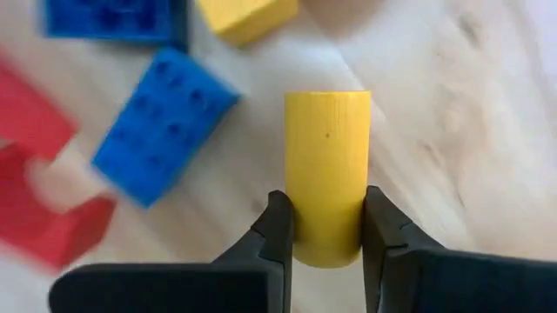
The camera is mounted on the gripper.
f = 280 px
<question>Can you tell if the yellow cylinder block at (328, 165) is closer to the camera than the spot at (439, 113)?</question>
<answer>Yes.</answer>
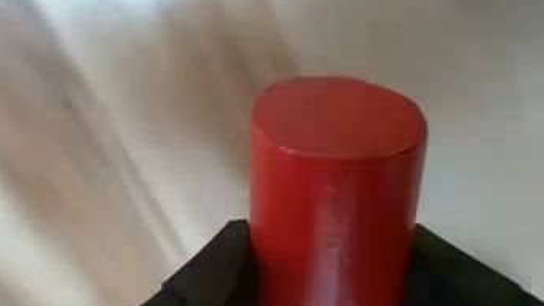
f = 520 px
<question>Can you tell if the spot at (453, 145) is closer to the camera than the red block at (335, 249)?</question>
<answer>No.</answer>
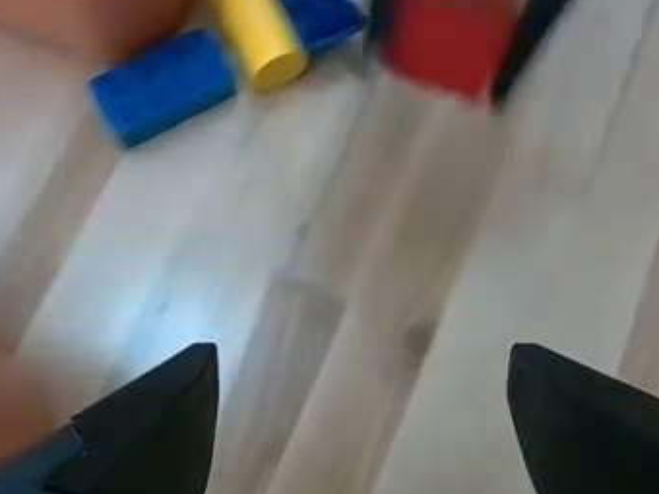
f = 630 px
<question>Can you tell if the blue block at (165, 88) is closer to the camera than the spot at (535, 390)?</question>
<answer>No.</answer>
